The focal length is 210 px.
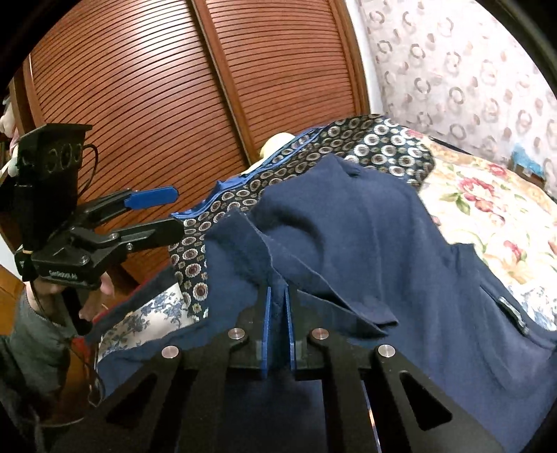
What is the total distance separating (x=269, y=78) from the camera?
75.9 cm

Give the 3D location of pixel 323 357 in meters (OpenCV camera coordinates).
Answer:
(0.016, 0.040, 0.065)

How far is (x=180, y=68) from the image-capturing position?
0.555 meters

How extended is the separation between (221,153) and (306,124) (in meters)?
0.466

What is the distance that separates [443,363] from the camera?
125 millimetres

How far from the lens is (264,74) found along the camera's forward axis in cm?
73.7

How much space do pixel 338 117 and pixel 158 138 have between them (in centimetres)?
95.6

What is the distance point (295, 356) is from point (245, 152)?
929mm

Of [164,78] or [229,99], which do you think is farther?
[229,99]

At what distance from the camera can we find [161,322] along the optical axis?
9.69 inches

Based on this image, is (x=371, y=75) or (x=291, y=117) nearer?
(x=291, y=117)

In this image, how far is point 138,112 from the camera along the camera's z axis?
0.552 meters

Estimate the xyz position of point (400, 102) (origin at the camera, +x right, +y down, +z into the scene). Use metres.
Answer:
(1.057, -1.171, 1.375)

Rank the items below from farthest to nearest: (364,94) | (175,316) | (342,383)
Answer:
(364,94) > (175,316) > (342,383)

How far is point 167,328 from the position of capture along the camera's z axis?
0.238m

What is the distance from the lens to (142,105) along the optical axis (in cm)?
54.9

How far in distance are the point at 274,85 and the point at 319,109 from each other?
306 mm
